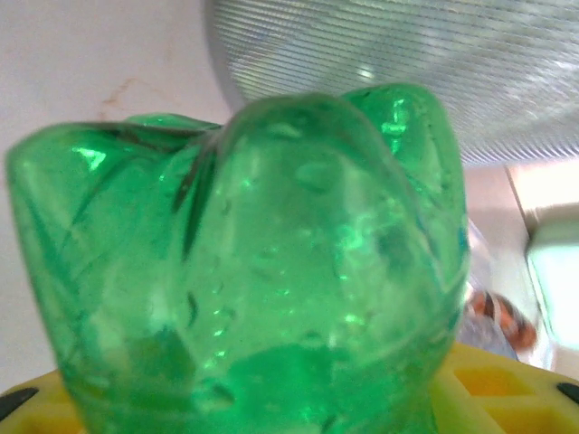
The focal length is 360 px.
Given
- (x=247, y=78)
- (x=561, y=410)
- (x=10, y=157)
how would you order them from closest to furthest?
(x=561, y=410) → (x=10, y=157) → (x=247, y=78)

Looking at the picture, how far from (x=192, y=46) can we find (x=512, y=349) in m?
0.473

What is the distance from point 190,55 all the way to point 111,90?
59 millimetres

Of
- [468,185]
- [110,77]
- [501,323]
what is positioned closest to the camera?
[110,77]

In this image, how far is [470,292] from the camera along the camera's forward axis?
1.386 feet

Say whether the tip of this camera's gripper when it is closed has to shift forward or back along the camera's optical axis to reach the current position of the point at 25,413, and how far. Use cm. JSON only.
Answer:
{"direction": "back", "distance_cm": 3.8}

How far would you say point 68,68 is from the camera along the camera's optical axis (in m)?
0.180

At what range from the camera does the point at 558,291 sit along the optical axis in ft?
2.191

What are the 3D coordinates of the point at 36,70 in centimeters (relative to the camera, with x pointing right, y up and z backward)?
(-12.3, 7.1, -17.1)

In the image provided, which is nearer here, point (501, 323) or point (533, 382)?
point (533, 382)

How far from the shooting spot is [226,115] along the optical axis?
242mm

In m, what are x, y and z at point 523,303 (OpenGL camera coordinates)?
(0.425, -0.158, -0.641)

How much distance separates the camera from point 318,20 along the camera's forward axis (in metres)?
0.175

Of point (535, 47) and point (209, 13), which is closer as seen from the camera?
point (535, 47)

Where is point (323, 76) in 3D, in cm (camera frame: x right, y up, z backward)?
(1.8, 7.6, -19.3)

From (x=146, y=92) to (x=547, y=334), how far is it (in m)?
0.862

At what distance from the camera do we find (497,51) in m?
0.140

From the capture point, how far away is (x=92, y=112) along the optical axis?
186 mm

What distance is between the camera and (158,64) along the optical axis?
8.36 inches

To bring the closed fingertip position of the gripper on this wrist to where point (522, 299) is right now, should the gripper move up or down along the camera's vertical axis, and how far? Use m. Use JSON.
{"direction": "down", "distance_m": 0.116}

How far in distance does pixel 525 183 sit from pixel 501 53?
25.08 inches

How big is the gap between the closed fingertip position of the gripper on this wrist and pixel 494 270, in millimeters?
567

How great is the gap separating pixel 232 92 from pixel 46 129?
118mm

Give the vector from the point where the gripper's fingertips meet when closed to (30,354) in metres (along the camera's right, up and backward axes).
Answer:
(-0.119, -0.028, -0.066)

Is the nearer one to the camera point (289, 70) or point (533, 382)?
point (533, 382)

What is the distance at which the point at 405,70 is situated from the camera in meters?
0.166

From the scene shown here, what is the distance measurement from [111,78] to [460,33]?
17.4 centimetres
